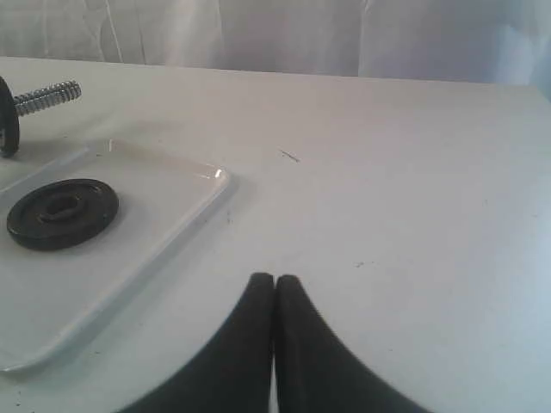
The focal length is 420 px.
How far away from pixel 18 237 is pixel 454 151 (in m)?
0.44

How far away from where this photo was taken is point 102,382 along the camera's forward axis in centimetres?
26.4

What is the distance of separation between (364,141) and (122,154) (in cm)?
28.4

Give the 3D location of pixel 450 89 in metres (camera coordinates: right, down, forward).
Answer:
(0.253, -0.142, 0.614)

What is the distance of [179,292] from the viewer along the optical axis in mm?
320

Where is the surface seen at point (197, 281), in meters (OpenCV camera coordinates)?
(-0.059, 0.073, 0.328)

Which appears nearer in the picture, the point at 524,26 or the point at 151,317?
the point at 151,317

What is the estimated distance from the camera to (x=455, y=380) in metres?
0.26

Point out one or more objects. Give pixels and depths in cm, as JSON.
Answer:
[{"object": "black plate", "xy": [62, 214], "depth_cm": 38.2}, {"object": "tray", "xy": [173, 220], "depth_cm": 39.2}]

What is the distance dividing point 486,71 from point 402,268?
18.59 inches

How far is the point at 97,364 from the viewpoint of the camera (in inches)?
10.79

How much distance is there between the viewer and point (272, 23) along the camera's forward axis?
28.28 inches

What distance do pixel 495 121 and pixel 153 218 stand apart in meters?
0.42

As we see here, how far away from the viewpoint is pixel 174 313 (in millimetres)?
304

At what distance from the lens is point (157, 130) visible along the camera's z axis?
54.7 centimetres

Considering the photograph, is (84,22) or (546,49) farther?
(84,22)

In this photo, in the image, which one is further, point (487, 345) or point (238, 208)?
point (238, 208)

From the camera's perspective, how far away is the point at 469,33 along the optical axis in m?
0.64
